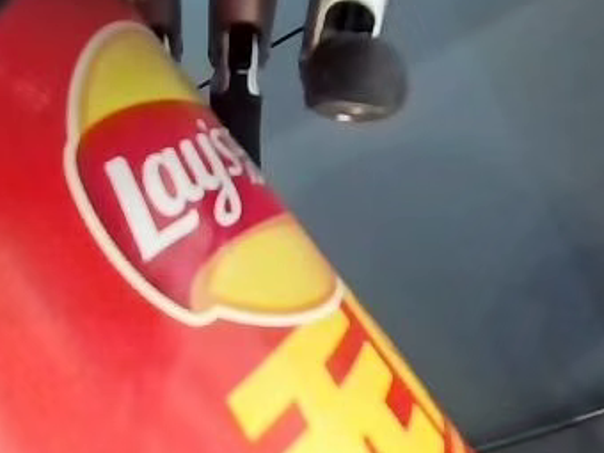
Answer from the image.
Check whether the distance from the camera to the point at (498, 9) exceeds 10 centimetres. yes
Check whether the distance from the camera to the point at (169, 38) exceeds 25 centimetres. no
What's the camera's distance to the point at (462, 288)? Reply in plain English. Around 29.8 centimetres.
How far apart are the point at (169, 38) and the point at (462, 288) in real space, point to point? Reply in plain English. About 21.3 centimetres, straight-line.
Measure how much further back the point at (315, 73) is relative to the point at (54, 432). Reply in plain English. Around 4.9 centimetres deeper.
